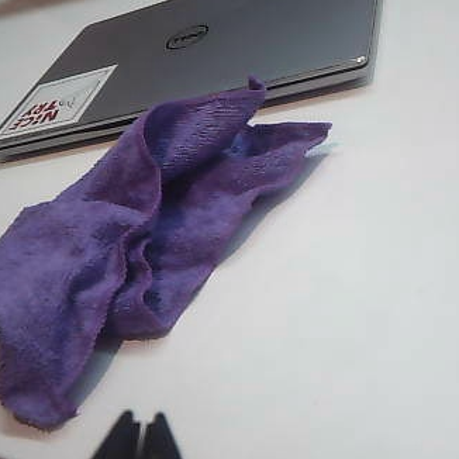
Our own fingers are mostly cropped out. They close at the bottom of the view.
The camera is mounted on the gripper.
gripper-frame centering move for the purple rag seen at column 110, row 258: Left: 1.7 inches, down: 4.6 inches.
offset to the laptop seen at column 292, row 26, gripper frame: Right: 2.6 inches, down: 2.7 inches, forward: 16.6 inches.
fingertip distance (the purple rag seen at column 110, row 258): 9.0 inches.
